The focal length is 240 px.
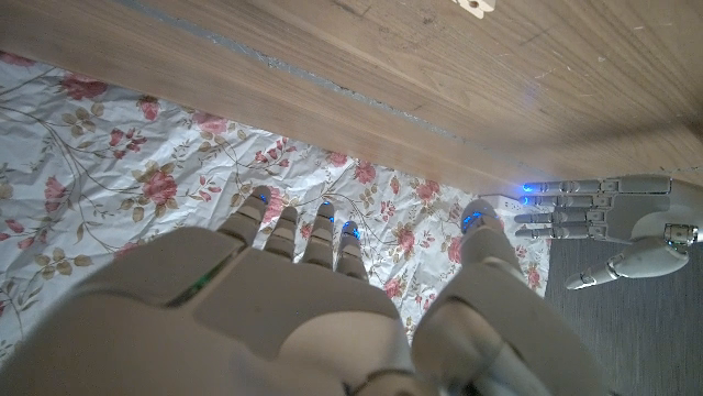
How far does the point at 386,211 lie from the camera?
634 millimetres

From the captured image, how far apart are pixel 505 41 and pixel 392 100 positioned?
14.6 centimetres

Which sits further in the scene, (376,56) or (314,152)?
(314,152)

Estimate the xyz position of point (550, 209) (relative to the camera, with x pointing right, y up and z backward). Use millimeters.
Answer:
(321, -5, -402)

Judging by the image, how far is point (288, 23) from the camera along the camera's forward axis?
0.783 feet

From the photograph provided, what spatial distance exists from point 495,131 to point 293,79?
31.5 centimetres

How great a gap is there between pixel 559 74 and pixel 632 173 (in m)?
0.395

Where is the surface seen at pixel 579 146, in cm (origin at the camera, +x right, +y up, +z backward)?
(36.6, 9.0, -39.9)

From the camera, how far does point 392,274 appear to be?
0.620 metres

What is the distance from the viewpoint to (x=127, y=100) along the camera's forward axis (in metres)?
0.430

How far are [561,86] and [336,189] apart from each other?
42.6 centimetres

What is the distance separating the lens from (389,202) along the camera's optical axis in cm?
64.1

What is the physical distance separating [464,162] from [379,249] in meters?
0.270

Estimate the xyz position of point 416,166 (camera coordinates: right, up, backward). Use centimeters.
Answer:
(15.2, 9.2, -60.8)

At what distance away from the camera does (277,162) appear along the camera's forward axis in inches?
20.99

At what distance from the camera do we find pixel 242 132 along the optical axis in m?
0.505

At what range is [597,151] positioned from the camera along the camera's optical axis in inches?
15.95

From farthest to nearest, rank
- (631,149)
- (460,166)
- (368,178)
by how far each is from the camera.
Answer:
(368,178)
(460,166)
(631,149)

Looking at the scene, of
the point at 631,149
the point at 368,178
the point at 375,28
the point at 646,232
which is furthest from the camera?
the point at 368,178

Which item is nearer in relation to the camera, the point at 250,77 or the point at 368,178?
the point at 250,77

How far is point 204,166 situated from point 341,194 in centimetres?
28.6

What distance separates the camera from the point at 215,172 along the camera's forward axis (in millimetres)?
485

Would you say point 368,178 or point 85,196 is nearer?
point 85,196
